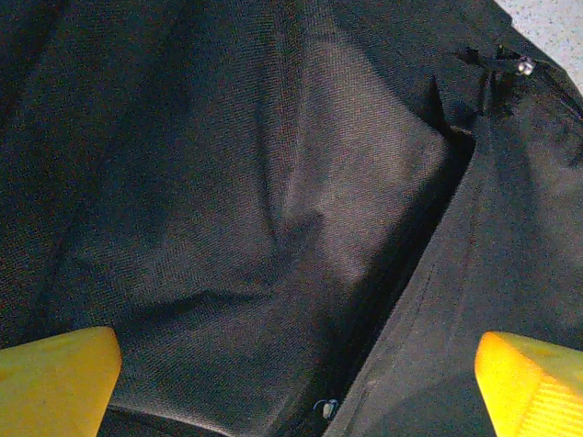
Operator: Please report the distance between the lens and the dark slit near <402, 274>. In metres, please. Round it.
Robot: 0.20 metres
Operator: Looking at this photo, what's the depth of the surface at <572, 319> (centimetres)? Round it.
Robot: 27 centimetres
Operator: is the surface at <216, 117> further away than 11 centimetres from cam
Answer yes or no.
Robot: yes
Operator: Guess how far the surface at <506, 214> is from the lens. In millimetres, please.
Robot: 244 millimetres
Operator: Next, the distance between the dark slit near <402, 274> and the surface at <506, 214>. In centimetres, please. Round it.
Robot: 10 centimetres
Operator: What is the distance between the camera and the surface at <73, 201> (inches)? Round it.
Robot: 5 inches
